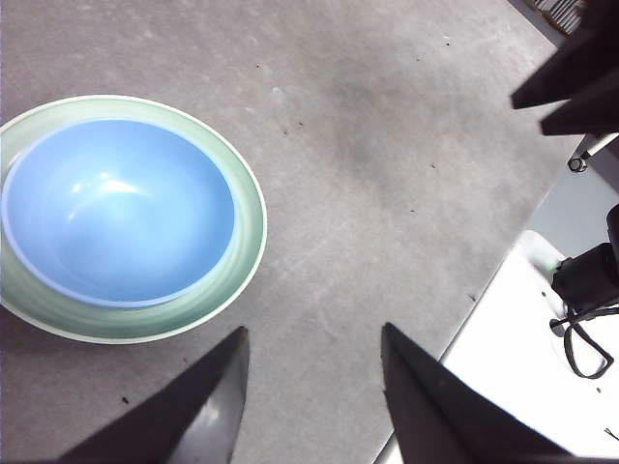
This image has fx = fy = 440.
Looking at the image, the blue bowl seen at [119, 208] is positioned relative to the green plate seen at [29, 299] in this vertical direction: up.
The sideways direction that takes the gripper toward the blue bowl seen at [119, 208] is left.
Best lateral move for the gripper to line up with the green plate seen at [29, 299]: left.
